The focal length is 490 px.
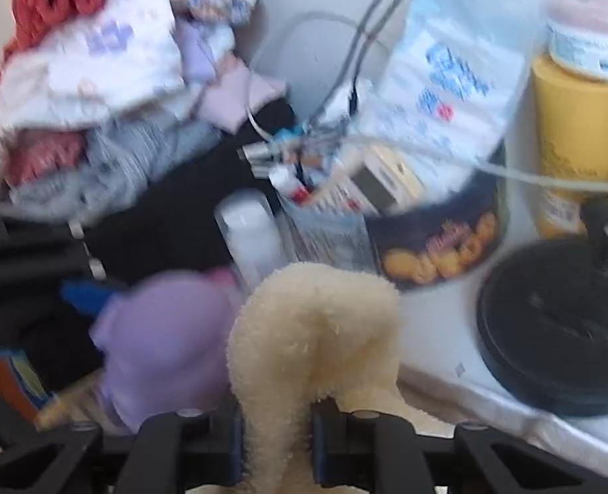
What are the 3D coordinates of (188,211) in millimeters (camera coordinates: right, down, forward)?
(-107, -34, 450)

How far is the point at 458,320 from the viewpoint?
0.38 metres

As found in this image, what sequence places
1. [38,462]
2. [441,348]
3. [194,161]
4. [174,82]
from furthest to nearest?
1. [194,161]
2. [174,82]
3. [441,348]
4. [38,462]

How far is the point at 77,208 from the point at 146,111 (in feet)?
0.41

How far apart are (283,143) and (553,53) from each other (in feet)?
0.81

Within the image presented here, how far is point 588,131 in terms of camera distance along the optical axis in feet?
1.07

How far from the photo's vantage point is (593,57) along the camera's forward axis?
0.29m

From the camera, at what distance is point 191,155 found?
1.713ft

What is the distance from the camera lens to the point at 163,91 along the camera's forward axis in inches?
17.49

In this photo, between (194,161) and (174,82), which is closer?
(174,82)

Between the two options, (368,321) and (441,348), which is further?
(441,348)

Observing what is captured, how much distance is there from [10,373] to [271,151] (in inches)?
14.77

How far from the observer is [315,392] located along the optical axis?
0.11m

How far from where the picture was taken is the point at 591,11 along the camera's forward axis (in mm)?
285

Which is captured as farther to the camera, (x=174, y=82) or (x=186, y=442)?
(x=174, y=82)

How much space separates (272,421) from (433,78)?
10.32 inches

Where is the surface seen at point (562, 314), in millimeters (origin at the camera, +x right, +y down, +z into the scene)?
(186, 45, 318)

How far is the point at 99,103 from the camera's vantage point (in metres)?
0.46

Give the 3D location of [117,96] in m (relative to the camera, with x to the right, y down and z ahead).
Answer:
(-0.176, -0.147, 0.436)

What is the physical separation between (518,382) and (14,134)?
0.55m

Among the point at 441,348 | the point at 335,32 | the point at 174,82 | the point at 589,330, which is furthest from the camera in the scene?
the point at 335,32

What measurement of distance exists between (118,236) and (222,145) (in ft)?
0.52

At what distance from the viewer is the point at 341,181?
0.39 m
